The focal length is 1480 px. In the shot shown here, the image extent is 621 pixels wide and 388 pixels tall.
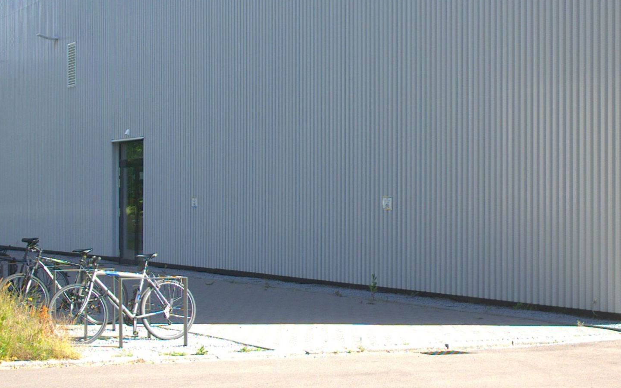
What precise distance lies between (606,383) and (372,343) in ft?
12.3

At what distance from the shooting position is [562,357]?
50.5ft

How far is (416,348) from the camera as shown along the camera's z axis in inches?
626

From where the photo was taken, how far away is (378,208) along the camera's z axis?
80.0 ft

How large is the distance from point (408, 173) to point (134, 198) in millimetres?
14129

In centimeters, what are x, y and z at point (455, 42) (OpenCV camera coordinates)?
(217, -226, 2223)

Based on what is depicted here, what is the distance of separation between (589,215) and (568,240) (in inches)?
22.2

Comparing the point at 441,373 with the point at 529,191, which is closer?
the point at 441,373

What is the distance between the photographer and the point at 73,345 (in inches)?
568

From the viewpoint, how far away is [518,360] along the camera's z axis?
15010mm

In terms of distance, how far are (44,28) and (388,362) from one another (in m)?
30.3

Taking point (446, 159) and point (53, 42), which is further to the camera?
point (53, 42)

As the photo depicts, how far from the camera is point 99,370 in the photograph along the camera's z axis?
45.5 ft

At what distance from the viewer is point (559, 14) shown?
1975 cm

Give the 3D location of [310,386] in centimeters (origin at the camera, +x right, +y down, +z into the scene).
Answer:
(0, 161, 1246)

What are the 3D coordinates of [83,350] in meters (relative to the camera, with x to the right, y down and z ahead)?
(-2.25, 1.54, 14.61)

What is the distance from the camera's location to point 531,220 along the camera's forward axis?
20.4 m

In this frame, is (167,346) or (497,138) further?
(497,138)

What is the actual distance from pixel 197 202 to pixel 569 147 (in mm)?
13612

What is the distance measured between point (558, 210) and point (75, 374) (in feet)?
27.9

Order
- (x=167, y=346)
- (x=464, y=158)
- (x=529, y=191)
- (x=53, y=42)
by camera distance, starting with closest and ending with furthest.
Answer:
(x=167, y=346) < (x=529, y=191) < (x=464, y=158) < (x=53, y=42)

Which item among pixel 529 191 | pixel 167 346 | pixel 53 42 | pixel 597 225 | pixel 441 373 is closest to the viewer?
pixel 441 373

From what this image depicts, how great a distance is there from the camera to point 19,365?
14.1m
